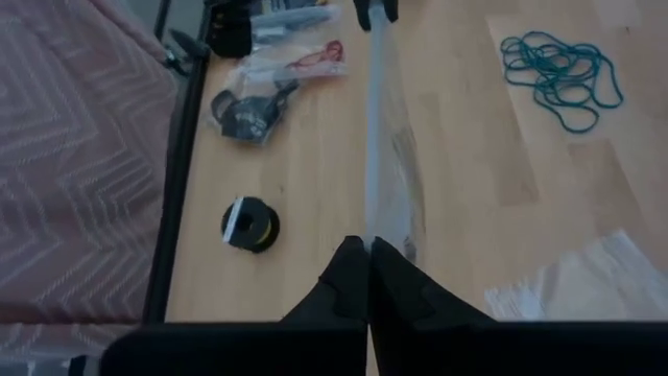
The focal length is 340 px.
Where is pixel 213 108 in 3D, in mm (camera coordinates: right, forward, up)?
(-197, 542, 133)

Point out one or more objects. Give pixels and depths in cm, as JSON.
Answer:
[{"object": "bag", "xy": [303, 61], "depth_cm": 53.3}]

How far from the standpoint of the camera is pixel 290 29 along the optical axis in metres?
0.571

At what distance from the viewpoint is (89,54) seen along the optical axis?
1102 millimetres

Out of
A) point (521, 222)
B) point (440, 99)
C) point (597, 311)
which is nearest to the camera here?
point (597, 311)

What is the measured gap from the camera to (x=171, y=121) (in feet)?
4.613

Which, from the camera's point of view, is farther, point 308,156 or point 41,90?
point 41,90

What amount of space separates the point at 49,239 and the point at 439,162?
1.027m

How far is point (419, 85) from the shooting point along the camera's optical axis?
47.2 cm

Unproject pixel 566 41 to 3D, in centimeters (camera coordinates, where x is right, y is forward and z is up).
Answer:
(29.9, 43.5, 19.5)

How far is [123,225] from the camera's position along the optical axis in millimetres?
1134

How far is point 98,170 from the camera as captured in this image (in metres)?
1.057

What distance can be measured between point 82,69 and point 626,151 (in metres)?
1.376

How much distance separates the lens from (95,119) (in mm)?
1073

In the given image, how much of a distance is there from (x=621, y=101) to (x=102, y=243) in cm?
126.9

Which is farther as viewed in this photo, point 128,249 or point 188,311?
point 128,249

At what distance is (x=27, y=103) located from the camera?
88.9 cm

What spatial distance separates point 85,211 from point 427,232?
105.2cm
